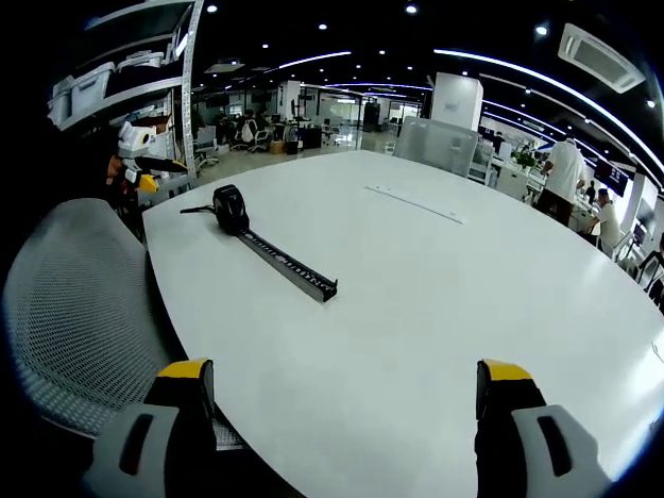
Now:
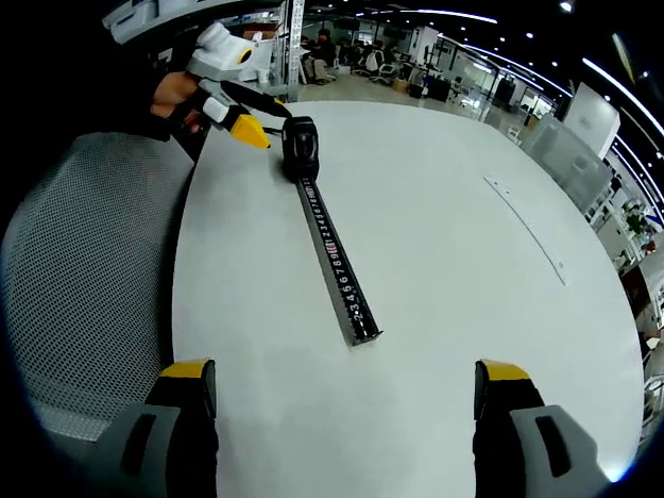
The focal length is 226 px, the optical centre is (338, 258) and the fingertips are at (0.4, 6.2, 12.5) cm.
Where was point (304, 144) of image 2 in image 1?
[235, 202]
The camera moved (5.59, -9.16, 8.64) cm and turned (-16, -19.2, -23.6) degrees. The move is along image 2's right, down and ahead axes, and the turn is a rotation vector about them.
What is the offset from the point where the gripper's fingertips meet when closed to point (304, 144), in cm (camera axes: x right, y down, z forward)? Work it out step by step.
In image 1: (235, 202)
Lens distortion: too large to triangulate
Estimated depth ≈ 27.1 cm
Right of the camera ≈ -4.5 cm
Down from the camera ≈ -15.2 cm
From the fingertips = (right, down, depth) - fingertips = (-4.5, -15.2, 27.1) - (0.4, 6.2, 12.5) = (-4.9, -21.4, 14.6) cm
Between the fingers? no
